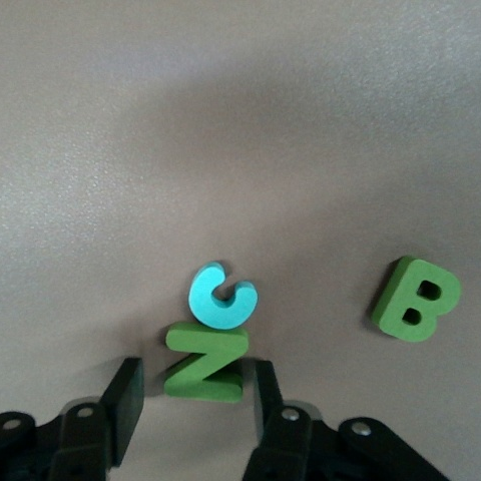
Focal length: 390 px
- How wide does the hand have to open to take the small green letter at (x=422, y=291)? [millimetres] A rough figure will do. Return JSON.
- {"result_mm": 23}
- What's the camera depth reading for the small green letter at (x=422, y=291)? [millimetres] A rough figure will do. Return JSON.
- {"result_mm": 153}
